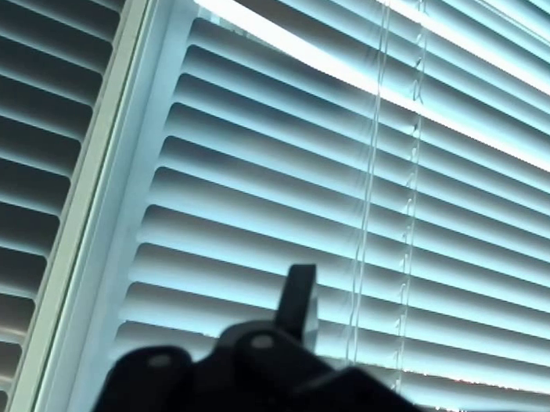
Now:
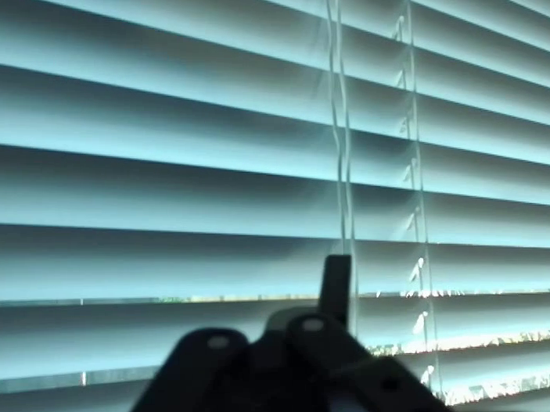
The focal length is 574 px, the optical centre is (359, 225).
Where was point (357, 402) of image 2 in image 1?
on the gripper
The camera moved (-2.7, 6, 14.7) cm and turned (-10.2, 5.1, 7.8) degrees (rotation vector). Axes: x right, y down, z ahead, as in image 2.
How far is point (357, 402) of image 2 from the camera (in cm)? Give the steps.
In image 1: it moves with the camera, so can't triangulate
Depth ≈ 9.1 cm
